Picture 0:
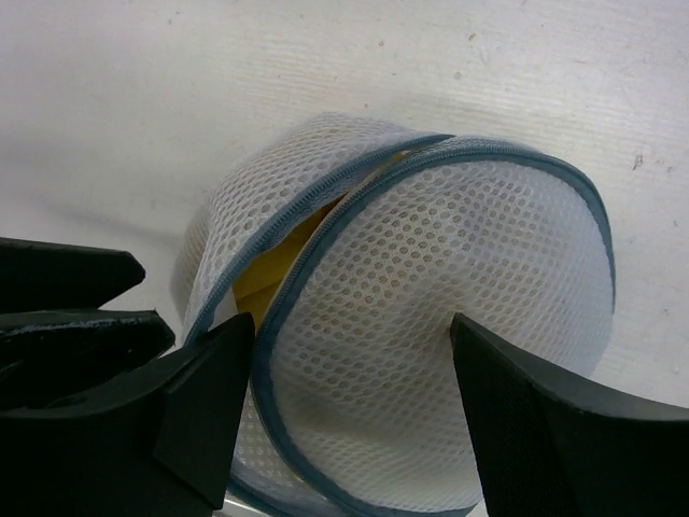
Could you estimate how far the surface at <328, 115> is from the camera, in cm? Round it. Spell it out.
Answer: twenty-two centimetres
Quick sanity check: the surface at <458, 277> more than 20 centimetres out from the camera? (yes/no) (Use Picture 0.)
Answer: no
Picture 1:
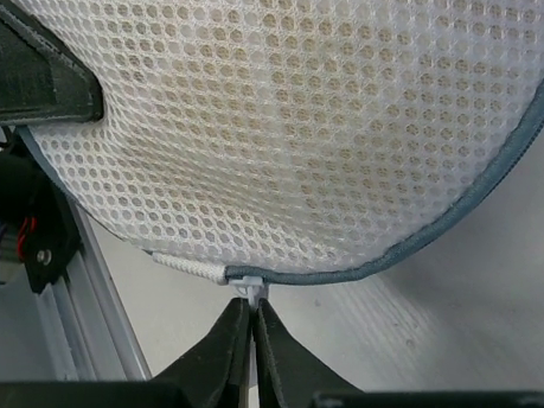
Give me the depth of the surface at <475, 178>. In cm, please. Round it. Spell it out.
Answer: twelve centimetres
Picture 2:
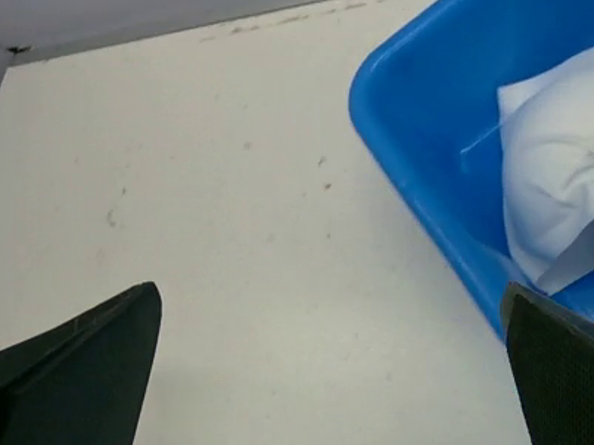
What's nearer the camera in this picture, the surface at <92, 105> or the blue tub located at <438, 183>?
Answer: the blue tub located at <438, 183>
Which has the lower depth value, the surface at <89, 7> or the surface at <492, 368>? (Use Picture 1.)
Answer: the surface at <89, 7>
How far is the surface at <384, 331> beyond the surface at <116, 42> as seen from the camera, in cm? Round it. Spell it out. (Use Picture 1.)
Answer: eight centimetres
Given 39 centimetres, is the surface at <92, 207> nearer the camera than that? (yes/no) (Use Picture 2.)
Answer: no
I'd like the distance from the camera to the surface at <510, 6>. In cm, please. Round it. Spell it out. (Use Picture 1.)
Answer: ten centimetres
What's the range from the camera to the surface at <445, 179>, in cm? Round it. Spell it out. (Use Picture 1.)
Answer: twelve centimetres
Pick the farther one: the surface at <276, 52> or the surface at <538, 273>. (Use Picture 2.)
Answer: the surface at <276, 52>
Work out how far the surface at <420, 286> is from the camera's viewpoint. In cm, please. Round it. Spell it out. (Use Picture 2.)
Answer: forty-five centimetres
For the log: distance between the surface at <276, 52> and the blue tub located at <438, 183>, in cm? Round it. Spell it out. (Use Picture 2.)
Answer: thirty centimetres
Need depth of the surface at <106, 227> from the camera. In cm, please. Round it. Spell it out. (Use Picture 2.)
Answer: sixty-five centimetres
